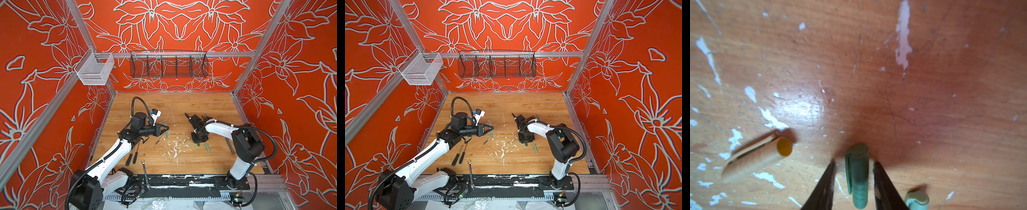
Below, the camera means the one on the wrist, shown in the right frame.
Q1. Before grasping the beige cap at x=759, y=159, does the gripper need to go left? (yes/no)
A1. yes

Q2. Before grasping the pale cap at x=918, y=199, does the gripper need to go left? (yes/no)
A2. no

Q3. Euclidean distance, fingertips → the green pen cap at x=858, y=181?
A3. 0.4 inches

